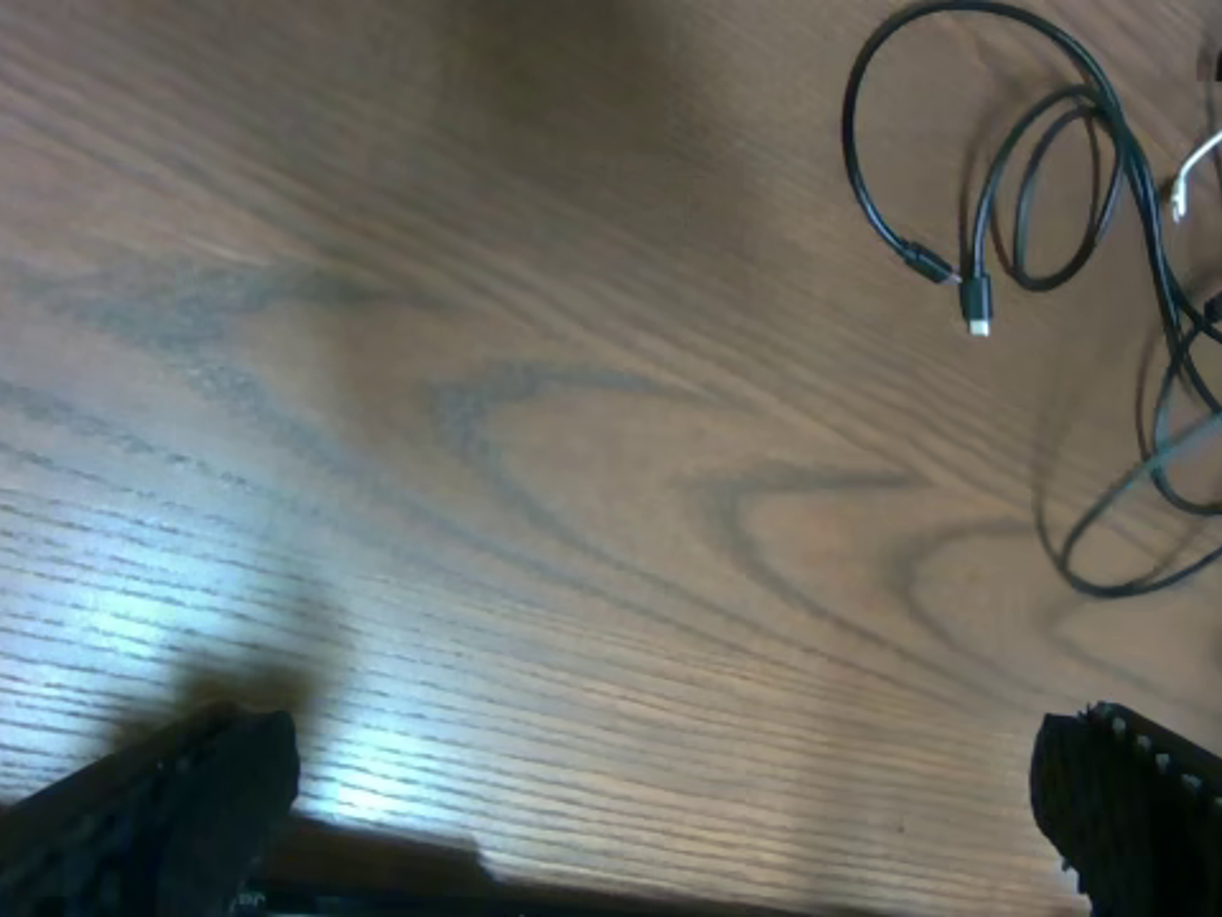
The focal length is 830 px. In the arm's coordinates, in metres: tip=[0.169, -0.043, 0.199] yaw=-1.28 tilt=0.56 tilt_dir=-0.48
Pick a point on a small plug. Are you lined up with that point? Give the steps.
Small plug: at (978, 284)
Where the gripper would land: (424, 516)
Gap right in the picture: about 0.239 m
Gap up in the picture: about 0.094 m
Picture right, in the arm's axes = (cos(yaw), sin(yaw)) = (cos(-1.28), sin(-1.28)) = (0.287, -0.958)
Picture up, in the arm's axes = (-sin(yaw), cos(yaw)) = (0.958, 0.287)
Move = gap right * picture right + gap up * picture up = 0.239 * (0.287, -0.958) + 0.094 * (0.958, 0.287) = (0.159, -0.202) m
New position = tip + move = (0.169, -0.043) + (0.159, -0.202) = (0.328, -0.245) m
Distance to move = sqrt(0.159^2 + (-0.202)^2) = 0.257 m
Lined up (within 0.02 m)? 0.257 >= 0.02, so no
